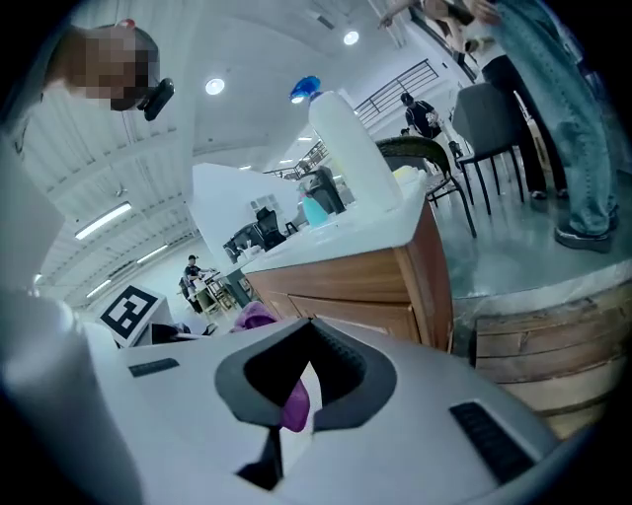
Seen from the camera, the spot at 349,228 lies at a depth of 0.150 m.
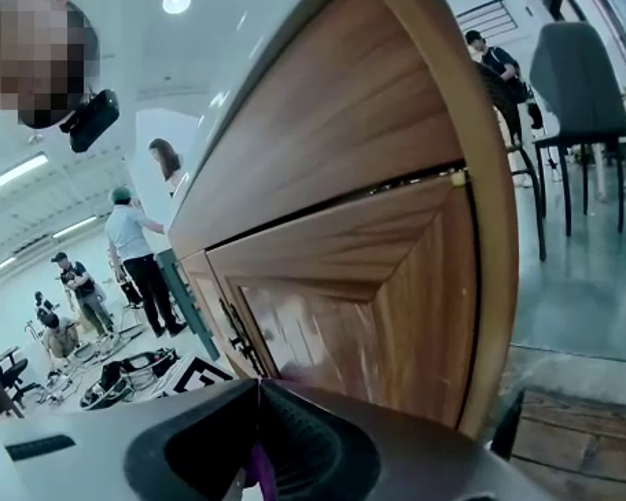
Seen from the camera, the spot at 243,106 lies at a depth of 0.104 m.
